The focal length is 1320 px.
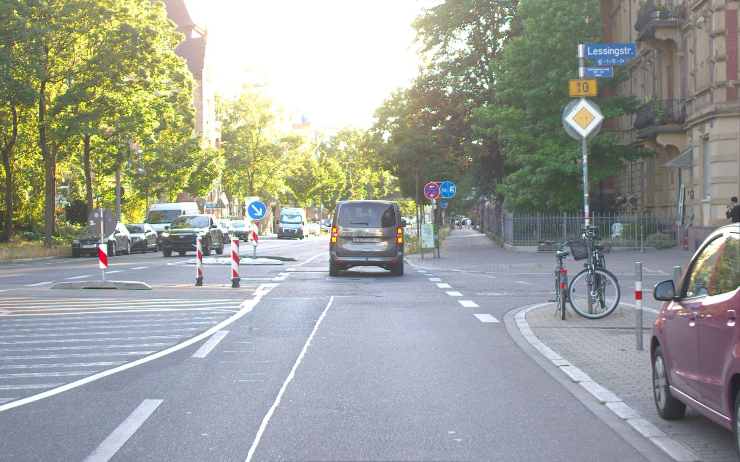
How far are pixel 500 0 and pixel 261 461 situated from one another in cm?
4864

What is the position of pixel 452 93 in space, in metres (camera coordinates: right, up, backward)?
(4.06, 6.34, -63.24)

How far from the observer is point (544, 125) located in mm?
51410

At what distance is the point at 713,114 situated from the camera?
40209 millimetres

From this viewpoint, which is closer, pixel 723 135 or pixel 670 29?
pixel 723 135

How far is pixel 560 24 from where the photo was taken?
5015 cm

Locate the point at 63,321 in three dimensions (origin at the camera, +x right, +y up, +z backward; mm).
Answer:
(-4100, -1281, -17825)

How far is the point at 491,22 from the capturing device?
56694 millimetres

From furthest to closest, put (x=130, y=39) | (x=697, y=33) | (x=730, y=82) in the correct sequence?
(x=130, y=39) > (x=697, y=33) > (x=730, y=82)

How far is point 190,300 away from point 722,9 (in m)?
23.6

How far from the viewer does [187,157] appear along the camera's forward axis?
73.2 m

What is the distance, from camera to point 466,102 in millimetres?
66381

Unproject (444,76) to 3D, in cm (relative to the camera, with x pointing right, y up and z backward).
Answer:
(377, 732, -6502)

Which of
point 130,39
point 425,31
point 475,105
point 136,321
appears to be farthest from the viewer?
point 425,31

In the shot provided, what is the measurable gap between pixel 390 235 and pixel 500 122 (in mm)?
28885

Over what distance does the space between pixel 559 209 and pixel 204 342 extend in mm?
40478

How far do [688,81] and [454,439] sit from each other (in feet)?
133

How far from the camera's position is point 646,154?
166 feet

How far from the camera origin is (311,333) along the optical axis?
53.8ft

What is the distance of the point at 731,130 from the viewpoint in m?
38.9

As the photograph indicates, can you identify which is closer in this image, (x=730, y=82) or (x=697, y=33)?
(x=730, y=82)

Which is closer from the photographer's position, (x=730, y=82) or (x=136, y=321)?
(x=136, y=321)

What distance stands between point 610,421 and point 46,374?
523 centimetres
